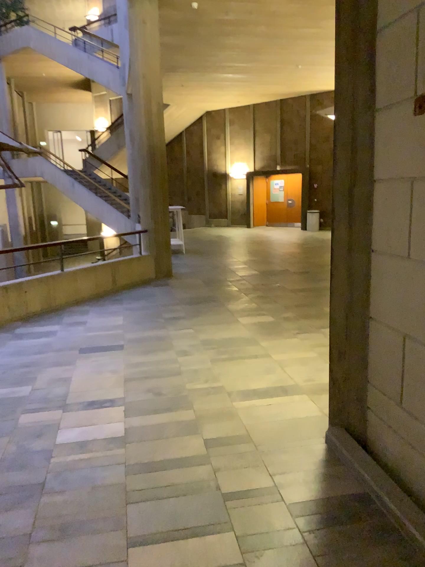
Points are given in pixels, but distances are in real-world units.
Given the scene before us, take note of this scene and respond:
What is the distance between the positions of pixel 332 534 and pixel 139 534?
91 centimetres

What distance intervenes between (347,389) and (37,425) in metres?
2.13

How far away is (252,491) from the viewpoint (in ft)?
8.24

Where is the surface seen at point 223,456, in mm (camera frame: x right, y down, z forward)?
(73, 1085, 2855)

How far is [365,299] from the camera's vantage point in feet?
9.32

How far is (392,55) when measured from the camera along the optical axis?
2.38 meters

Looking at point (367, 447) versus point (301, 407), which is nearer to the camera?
point (367, 447)

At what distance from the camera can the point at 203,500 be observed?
2.46m

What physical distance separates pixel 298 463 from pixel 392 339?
90 centimetres

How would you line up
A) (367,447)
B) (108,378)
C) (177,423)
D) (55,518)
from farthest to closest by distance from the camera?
(108,378) > (177,423) > (367,447) > (55,518)

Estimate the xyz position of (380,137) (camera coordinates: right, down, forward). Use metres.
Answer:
(0.92, -0.76, 2.55)

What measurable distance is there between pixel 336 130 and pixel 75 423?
2.59 metres

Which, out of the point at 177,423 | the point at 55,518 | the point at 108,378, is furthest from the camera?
the point at 108,378

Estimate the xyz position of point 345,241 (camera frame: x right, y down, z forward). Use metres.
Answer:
(0.81, -0.22, 2.86)

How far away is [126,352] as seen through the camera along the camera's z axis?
15.5 feet

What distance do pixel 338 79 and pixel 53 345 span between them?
3810 mm

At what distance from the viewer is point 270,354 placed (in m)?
4.53

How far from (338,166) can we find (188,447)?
76.9 inches

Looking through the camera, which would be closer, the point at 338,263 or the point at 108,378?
the point at 338,263

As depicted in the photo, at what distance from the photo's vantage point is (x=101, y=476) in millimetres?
2691

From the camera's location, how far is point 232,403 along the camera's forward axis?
3.56 metres

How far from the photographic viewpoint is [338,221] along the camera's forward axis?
2863 millimetres
